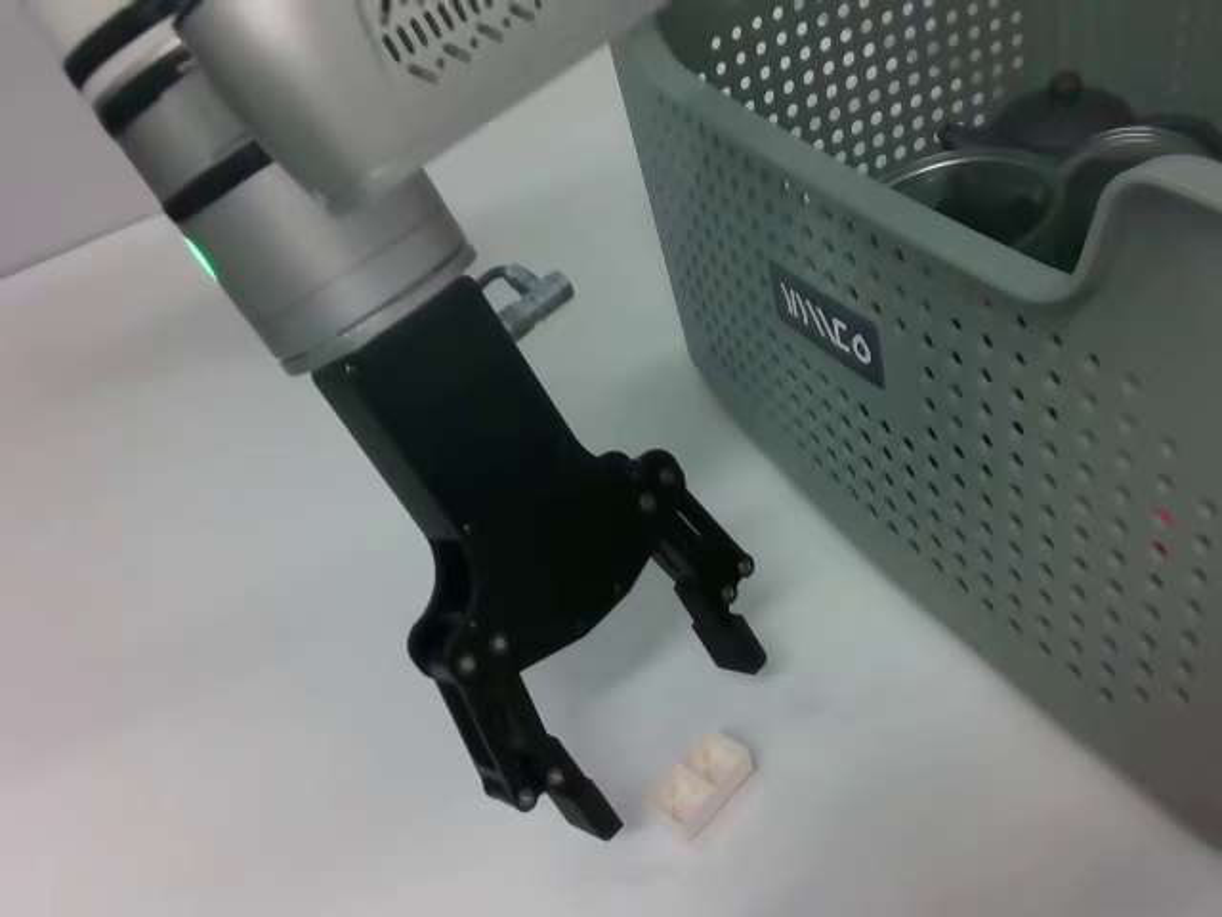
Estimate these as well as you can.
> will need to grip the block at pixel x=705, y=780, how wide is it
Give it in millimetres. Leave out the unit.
18
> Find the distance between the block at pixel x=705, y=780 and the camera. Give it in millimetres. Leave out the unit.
342
